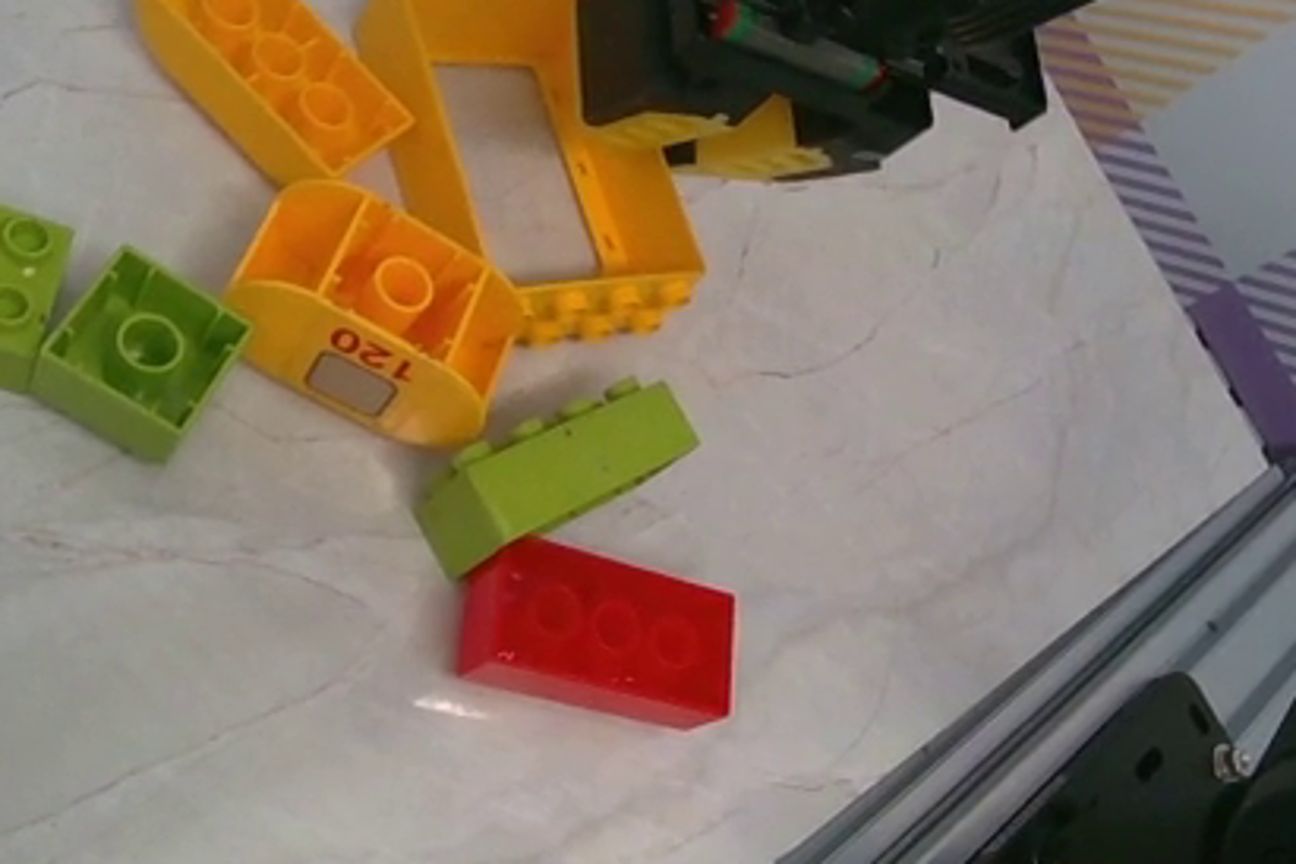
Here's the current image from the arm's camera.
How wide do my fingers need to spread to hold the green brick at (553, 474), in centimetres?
Roughly 2.4 cm.
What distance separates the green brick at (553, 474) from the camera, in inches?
About 11.2 in from the camera.
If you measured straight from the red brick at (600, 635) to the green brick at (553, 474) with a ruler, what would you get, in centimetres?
About 3.9 cm apart.
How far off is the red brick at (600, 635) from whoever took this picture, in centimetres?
About 28.7 cm from the camera.
